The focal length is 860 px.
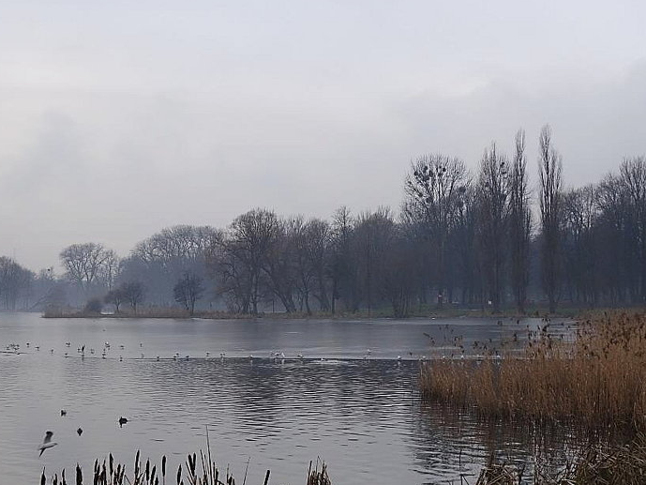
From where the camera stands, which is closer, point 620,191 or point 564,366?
point 564,366

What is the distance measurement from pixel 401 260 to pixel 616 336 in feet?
193

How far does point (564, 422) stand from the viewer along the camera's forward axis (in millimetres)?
14810

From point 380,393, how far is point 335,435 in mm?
6090

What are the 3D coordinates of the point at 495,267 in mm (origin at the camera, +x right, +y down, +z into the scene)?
(13821, 2080, 70550)

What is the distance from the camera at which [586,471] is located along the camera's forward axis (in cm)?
803

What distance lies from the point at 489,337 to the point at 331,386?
1846cm

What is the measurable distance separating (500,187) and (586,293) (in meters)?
15.4

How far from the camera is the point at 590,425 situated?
46.5ft

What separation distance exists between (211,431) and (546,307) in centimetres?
6473

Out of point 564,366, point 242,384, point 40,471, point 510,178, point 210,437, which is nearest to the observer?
point 40,471

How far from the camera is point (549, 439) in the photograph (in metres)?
13.3

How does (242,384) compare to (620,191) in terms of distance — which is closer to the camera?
(242,384)

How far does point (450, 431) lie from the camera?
1424 cm

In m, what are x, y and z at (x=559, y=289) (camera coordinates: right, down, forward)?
(19.45, 3.93, 72.79)

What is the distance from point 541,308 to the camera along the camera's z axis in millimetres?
73892

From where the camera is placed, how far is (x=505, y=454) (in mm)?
12059

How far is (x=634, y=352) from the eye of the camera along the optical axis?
15427 millimetres

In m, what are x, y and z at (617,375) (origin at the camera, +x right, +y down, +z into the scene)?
(4.81, 2.20, 14.48)

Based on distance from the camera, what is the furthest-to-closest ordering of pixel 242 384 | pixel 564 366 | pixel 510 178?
pixel 510 178 > pixel 242 384 > pixel 564 366

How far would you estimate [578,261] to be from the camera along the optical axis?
75395 mm

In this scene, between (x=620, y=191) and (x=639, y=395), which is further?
(x=620, y=191)

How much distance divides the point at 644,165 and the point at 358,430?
7103 centimetres
